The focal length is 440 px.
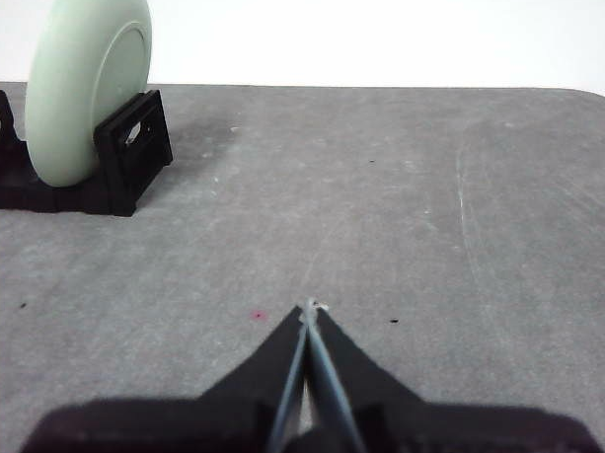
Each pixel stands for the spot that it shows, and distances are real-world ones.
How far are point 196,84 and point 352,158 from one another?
14.04 inches

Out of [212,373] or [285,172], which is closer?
[212,373]

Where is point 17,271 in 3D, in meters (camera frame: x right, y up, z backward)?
(-0.209, -0.033, -0.332)

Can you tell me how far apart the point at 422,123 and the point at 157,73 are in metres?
0.429

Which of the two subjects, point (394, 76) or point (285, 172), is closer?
point (285, 172)

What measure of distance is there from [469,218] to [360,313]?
15.6 centimetres

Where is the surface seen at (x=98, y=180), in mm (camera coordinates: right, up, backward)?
(-176, 40, -390)

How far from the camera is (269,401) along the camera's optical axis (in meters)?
0.077

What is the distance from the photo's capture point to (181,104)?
644mm

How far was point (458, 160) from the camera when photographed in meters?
0.484

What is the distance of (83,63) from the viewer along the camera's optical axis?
12.58 inches

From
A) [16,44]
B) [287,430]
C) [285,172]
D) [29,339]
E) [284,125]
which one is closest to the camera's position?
[287,430]

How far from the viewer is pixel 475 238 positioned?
14.21 inches

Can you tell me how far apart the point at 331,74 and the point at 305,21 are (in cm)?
8.6

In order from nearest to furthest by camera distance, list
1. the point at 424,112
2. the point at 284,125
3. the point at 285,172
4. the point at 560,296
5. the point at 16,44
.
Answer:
the point at 560,296 → the point at 285,172 → the point at 284,125 → the point at 424,112 → the point at 16,44

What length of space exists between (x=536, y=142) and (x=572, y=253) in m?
0.224

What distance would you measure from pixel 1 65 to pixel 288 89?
0.466 meters

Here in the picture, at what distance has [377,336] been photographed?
27.6cm

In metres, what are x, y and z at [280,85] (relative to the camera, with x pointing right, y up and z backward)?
(-0.035, 0.227, -0.717)

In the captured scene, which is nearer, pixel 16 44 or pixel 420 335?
pixel 420 335

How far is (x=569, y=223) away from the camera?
0.376m

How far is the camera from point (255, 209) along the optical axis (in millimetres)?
404

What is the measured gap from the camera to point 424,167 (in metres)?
0.472
